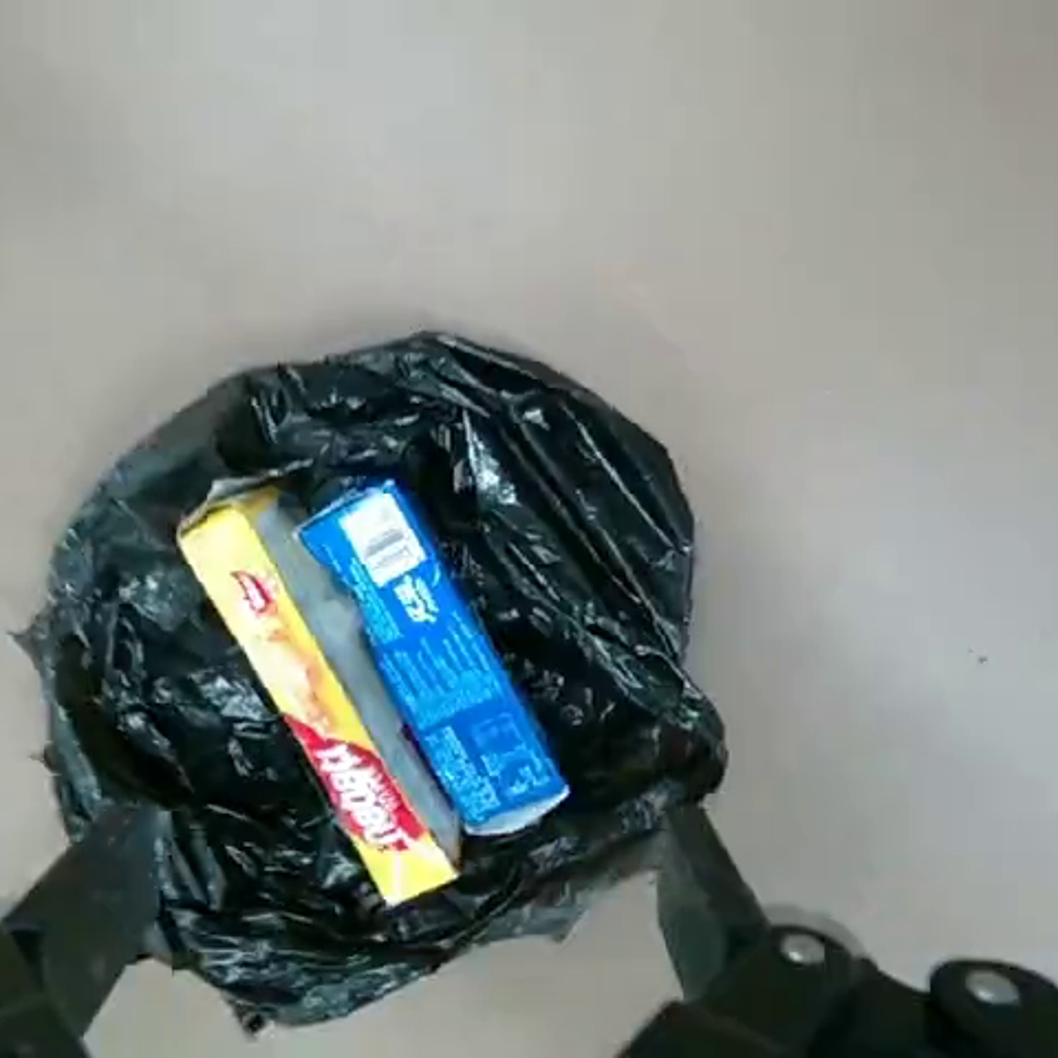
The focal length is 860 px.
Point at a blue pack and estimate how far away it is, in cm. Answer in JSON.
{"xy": [457, 695], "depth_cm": 40.7}
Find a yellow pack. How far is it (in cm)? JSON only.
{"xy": [221, 538], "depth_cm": 36.2}
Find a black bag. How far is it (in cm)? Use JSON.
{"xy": [554, 505], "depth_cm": 39.9}
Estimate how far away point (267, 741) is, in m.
0.48
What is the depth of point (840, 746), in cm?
46.4
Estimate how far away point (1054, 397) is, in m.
0.41
